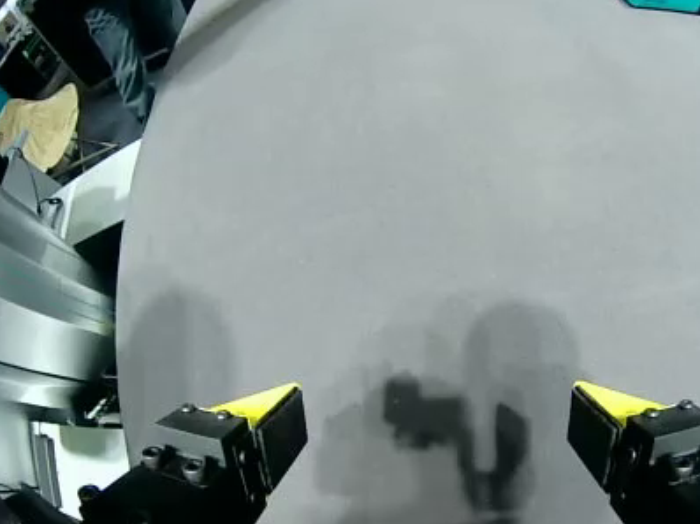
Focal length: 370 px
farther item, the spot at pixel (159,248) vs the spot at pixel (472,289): The spot at pixel (159,248).
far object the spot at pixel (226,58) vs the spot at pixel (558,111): The spot at pixel (226,58).
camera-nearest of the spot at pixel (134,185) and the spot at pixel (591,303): The spot at pixel (591,303).
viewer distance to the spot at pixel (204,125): 0.360 meters.
